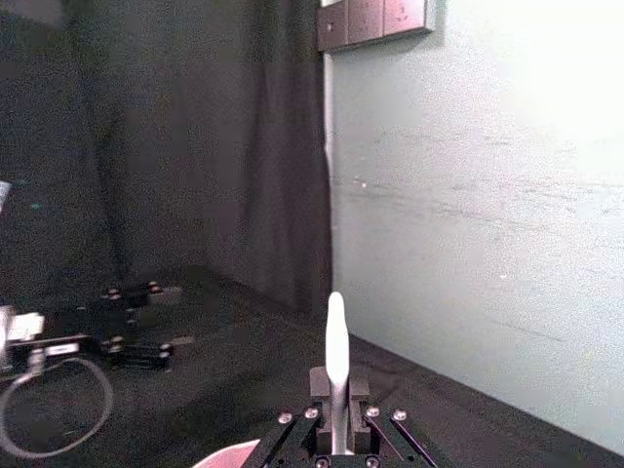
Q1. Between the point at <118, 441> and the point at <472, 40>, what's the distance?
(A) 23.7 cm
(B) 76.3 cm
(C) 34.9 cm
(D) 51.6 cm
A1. (B)

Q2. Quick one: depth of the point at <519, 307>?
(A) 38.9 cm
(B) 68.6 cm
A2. (B)

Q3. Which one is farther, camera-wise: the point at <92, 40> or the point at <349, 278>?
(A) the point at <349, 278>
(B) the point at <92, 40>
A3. (A)

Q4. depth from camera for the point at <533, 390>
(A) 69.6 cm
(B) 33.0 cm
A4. (A)

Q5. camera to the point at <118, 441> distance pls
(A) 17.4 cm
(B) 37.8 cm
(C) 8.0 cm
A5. (B)

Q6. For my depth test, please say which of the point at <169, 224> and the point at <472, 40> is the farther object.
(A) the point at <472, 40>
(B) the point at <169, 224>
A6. (B)

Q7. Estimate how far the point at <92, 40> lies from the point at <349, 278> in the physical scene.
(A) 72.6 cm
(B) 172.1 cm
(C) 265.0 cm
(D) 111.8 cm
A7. (A)

